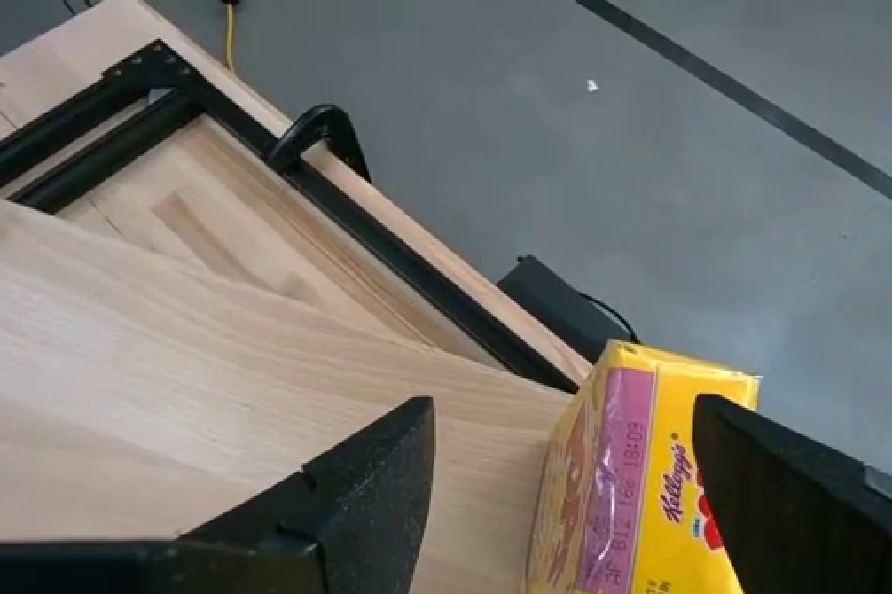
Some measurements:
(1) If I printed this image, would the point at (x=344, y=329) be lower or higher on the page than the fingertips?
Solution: higher
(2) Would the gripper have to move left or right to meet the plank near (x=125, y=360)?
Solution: left
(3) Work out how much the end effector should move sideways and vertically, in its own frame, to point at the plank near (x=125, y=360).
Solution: left 19.7cm, down 5.8cm
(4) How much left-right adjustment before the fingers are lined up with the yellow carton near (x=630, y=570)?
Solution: right 1.5cm
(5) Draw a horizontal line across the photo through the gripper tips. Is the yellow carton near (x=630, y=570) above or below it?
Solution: below
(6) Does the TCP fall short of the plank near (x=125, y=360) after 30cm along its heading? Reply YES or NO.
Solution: NO
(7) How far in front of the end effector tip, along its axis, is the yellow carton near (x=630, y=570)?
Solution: approx. 0.7cm
